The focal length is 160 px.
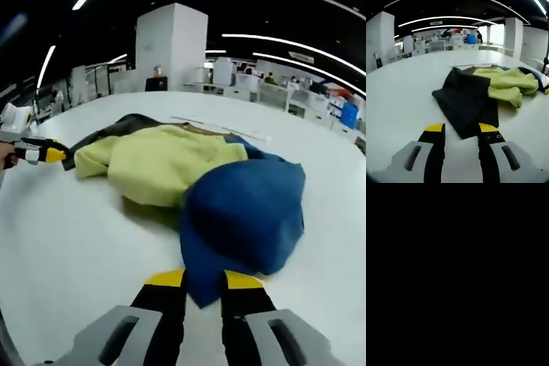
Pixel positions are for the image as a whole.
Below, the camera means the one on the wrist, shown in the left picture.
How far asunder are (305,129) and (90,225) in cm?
65.9

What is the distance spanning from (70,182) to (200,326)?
24.9cm

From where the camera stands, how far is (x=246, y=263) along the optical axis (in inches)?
4.06

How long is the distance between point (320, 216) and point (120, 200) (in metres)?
0.24

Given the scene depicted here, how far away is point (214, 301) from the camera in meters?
0.09

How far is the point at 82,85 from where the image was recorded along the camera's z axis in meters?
3.71

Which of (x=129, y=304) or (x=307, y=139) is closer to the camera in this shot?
(x=129, y=304)

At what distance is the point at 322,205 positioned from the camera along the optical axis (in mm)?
157

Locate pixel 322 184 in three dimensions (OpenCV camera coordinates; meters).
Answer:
(0.229, -0.002, 0.193)

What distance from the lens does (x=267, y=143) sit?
30.9cm

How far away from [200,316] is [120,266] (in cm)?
7.4

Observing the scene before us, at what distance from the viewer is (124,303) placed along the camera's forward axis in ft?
0.29

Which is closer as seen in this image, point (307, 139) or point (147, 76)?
point (307, 139)

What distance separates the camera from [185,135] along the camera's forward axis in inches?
10.65

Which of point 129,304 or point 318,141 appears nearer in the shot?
point 129,304

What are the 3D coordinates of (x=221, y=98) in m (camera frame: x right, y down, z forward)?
(0.204, -0.484, 0.803)

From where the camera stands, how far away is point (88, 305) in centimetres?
8.4
